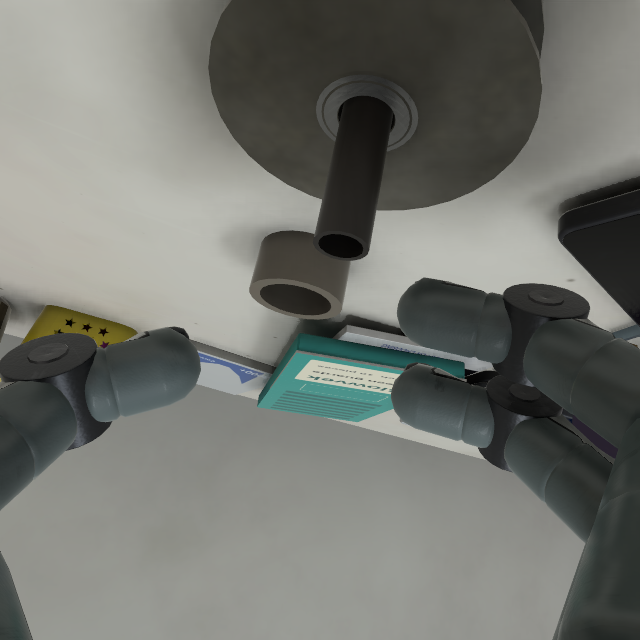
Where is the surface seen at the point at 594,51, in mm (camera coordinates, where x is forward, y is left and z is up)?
(113, -64, 63)

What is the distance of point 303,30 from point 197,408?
699 mm

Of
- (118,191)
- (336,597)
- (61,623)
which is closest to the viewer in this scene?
(118,191)

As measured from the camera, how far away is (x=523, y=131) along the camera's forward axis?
114mm

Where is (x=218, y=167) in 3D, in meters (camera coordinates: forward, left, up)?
(0.182, 0.038, 0.057)

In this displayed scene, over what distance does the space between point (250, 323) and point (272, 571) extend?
20.95 inches

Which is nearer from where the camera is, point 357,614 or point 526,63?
point 526,63

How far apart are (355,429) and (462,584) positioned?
1.057 ft

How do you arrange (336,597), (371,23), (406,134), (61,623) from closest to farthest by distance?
(371,23)
(406,134)
(61,623)
(336,597)

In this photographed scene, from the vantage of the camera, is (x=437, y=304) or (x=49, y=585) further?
(x=49, y=585)

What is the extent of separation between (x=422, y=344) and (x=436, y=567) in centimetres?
84.5

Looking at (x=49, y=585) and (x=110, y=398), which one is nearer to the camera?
(x=110, y=398)

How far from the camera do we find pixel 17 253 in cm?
30.4

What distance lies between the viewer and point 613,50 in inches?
4.42

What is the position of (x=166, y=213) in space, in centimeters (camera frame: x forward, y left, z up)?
(22.2, 7.0, 4.9)

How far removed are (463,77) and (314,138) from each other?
4.1 cm

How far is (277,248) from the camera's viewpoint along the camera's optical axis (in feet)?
0.700

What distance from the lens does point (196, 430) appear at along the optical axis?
73.7 centimetres

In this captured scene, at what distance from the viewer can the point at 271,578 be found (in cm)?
72.1

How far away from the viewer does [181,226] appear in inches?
9.07

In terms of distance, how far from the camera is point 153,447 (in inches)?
27.88

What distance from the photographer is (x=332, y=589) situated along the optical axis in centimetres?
74.9

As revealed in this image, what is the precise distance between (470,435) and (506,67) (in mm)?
78
